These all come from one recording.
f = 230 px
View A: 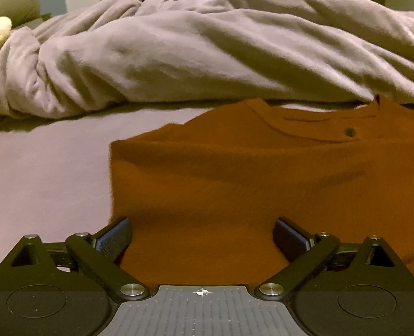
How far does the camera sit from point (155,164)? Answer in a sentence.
That's 19.0 centimetres.
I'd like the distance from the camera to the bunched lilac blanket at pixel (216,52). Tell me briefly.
Roughly 27.6 centimetres.
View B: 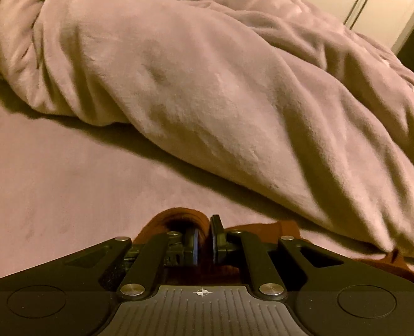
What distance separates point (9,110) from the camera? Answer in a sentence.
It's 22.4 centimetres away.
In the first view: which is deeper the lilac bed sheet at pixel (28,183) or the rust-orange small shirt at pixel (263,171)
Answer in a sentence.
The lilac bed sheet is the farther one.
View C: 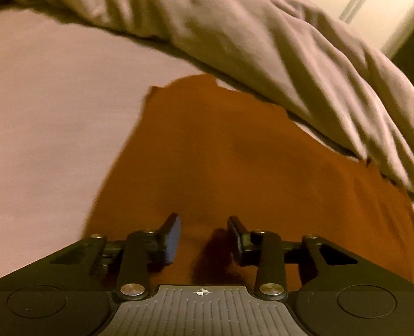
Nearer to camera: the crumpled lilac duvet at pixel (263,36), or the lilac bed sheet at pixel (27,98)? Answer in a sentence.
The lilac bed sheet sits closer.
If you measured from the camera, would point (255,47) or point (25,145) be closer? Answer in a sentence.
Point (25,145) sits closer.
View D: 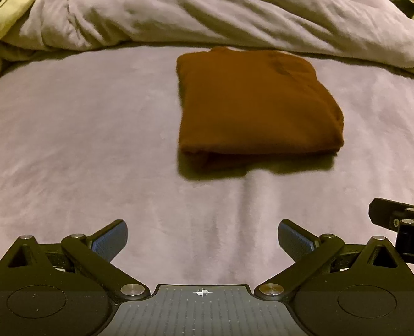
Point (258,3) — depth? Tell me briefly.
Close to 43.0 centimetres.
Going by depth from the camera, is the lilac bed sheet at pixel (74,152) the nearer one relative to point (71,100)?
Yep.
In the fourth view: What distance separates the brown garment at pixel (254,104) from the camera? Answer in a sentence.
It's 28.4 centimetres away.
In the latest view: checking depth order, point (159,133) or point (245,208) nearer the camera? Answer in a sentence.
Point (245,208) is closer to the camera.
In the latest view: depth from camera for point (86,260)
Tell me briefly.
Depth: 7.3 centimetres.
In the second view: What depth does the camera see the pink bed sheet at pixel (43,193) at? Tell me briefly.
19.0 centimetres, roughly.
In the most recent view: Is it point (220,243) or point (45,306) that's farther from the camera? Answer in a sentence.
Point (220,243), it's more distant.
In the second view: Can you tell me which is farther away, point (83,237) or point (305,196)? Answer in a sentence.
Point (305,196) sits farther back.
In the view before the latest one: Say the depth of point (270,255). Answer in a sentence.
I'd say 8.2 centimetres.
